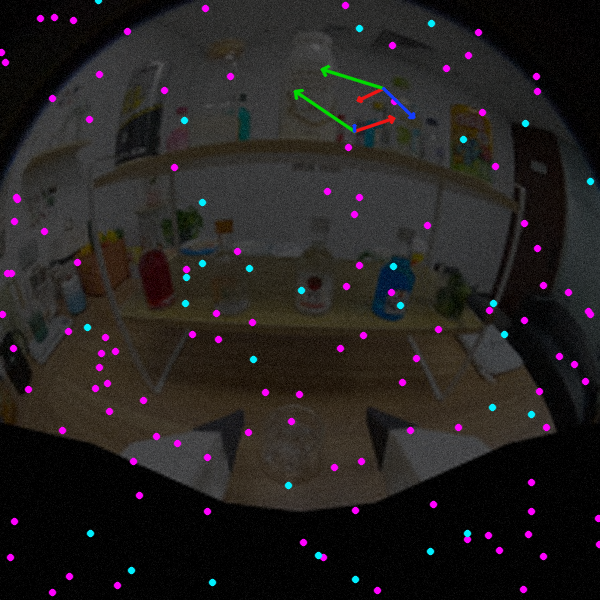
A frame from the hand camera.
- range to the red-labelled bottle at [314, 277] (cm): 22.2
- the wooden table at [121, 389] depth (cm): 29.7
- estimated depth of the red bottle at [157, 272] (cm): 22.0
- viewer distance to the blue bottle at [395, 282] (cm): 22.5
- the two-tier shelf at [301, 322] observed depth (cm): 23.7
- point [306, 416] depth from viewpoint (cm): 23.9
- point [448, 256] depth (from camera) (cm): 211.3
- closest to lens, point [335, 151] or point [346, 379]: point [335, 151]
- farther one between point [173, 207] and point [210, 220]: point [210, 220]
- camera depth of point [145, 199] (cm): 113.7
